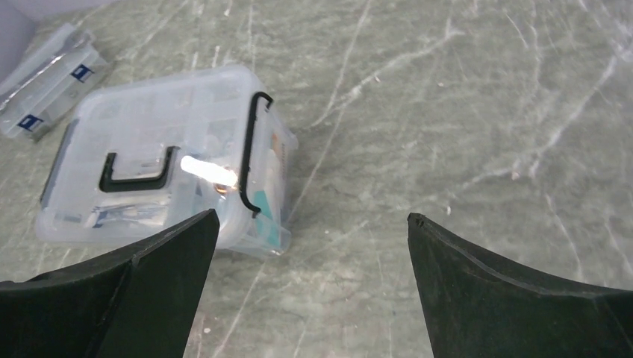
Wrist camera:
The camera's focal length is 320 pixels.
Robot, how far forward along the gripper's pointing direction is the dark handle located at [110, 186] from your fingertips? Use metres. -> The dark handle located at [110, 186] is 0.100 m ahead.
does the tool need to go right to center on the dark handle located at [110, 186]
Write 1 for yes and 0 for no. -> 0
